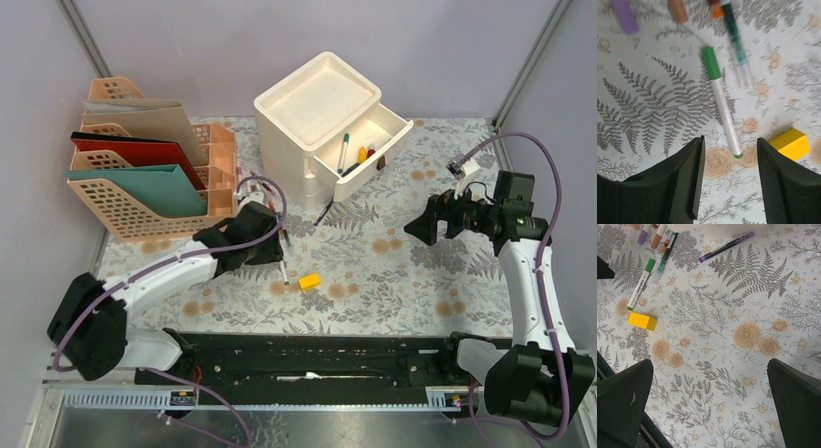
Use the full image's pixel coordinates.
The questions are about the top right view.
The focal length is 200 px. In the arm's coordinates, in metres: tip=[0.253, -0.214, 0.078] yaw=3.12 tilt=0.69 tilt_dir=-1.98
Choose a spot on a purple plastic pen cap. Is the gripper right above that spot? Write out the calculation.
Purple plastic pen cap: pixel (625, 16)
Spot straight below the gripper: (711, 116)
Error right in the picture ≈ -0.071 m
Error up in the picture ≈ 0.091 m
Picture right, in the arm's axes = (cos(yaw), sin(yaw)) = (cos(3.12), sin(3.12)) = (-1.000, 0.022)
Picture up, in the arm's axes = (-sin(yaw), cos(yaw)) = (-0.022, -1.000)
Move = error right × picture right + error up × picture up = -0.071 × (-1.000, 0.022) + 0.091 × (-0.022, -1.000) = (0.069, -0.093) m
Target = tip + move = (0.253, -0.214) + (0.069, -0.093) = (0.322, -0.307) m
Distance to move = √(0.069² + (-0.093)²) = 0.116 m
Lined up (within 0.02 m)? 0.116 ≥ 0.02, so no
